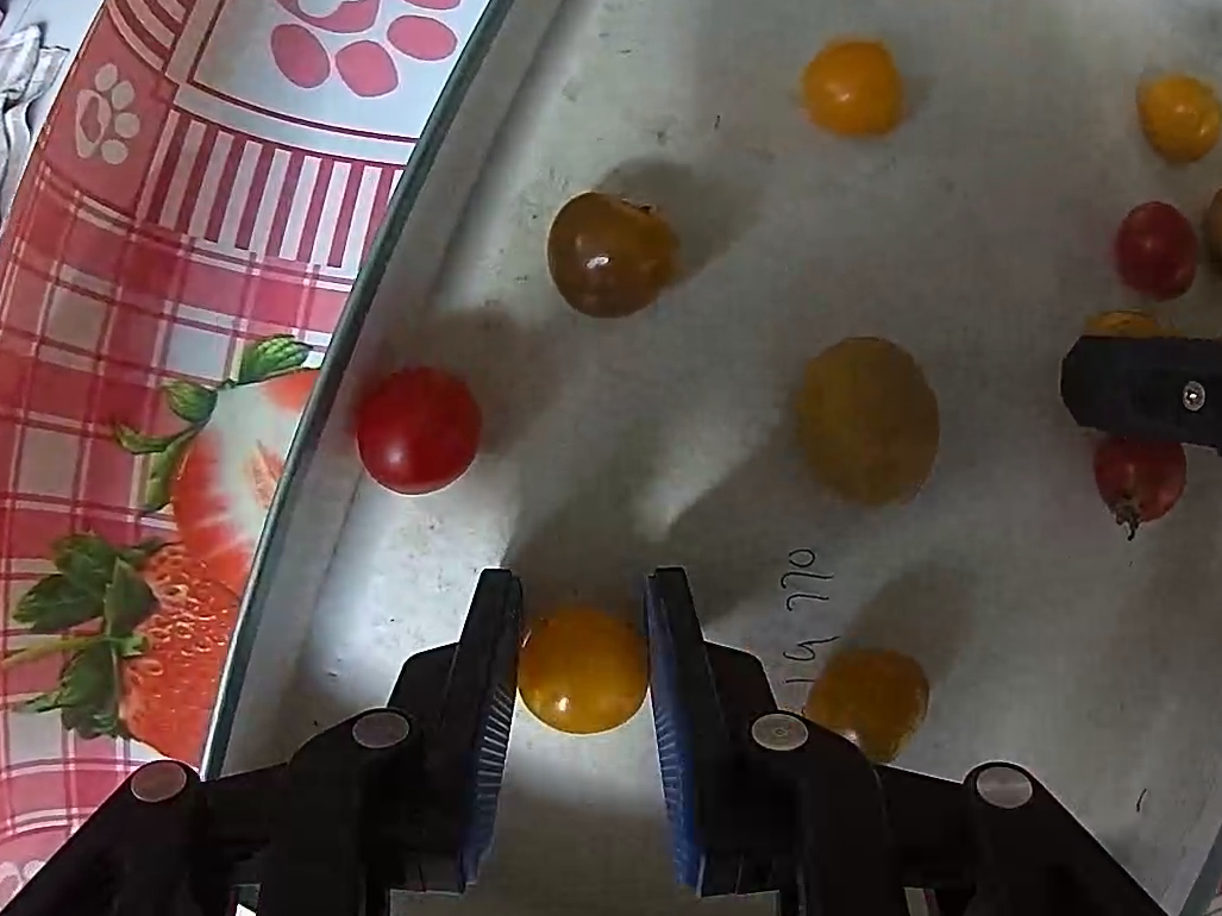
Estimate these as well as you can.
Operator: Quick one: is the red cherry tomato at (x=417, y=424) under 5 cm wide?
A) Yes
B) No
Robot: A)
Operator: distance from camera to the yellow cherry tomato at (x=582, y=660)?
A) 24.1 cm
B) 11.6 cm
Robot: B)
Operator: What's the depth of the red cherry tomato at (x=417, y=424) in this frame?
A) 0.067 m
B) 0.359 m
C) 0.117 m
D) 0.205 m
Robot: C)
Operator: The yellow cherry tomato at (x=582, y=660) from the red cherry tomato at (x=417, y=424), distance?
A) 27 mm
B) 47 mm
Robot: B)
